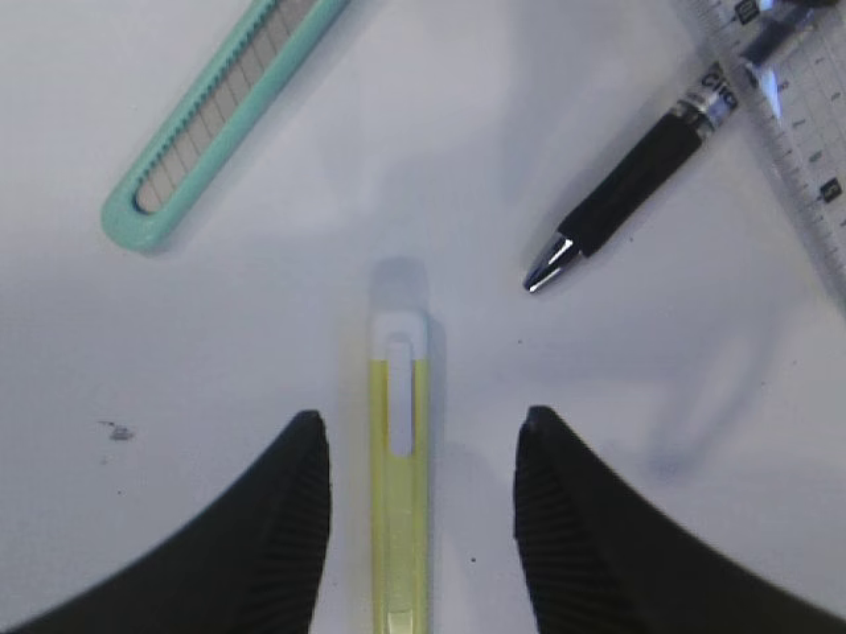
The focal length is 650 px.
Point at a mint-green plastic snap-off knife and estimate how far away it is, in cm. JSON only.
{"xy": [218, 112], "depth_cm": 15.2}
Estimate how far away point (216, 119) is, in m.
0.153
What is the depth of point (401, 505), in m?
0.169
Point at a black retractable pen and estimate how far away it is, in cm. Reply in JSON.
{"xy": [629, 192], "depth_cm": 15.9}
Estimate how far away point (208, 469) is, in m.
0.175
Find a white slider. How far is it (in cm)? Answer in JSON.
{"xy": [401, 410], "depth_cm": 16.1}
